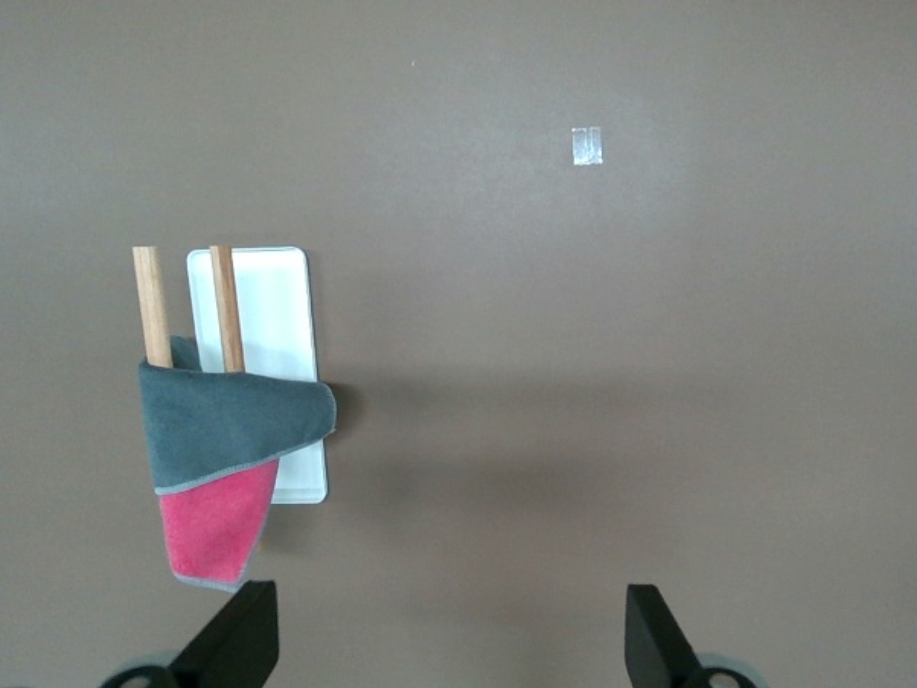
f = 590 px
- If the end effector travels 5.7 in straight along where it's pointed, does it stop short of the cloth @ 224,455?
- Yep
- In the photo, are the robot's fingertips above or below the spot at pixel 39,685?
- Above
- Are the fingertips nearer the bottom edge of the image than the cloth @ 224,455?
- Yep
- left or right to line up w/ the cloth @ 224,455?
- Left
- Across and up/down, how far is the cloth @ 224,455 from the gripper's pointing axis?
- Left 7.4 in and down 0.9 in
